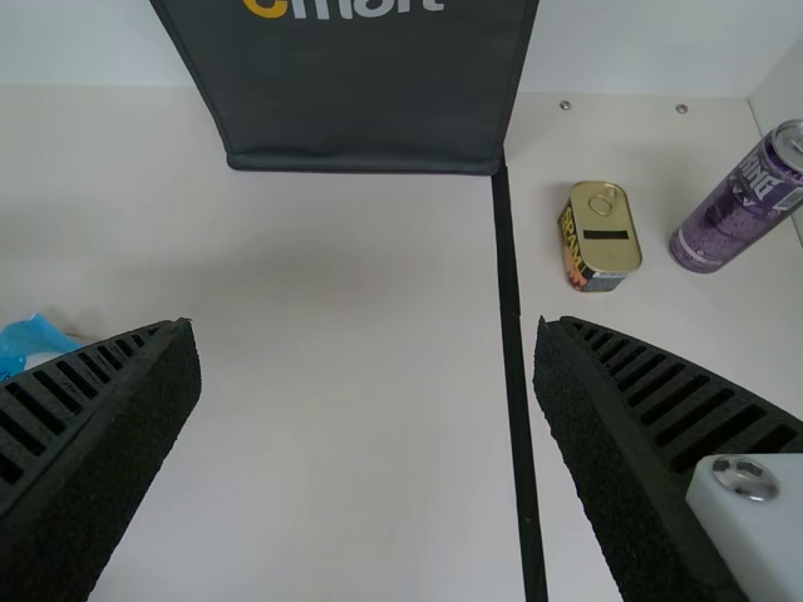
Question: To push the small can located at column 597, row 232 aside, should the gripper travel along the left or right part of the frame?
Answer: right

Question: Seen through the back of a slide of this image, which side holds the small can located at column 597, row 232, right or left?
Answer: left

